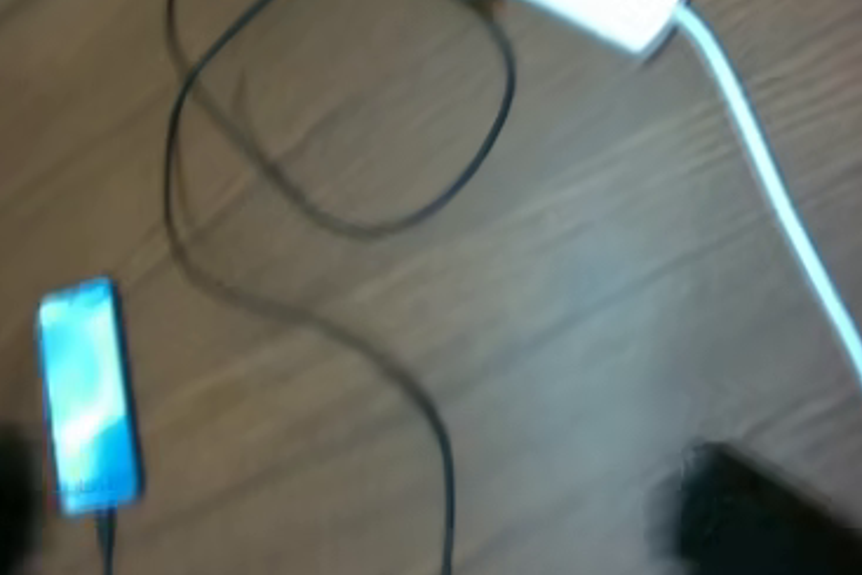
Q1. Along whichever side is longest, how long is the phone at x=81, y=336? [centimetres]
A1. 16.3 centimetres

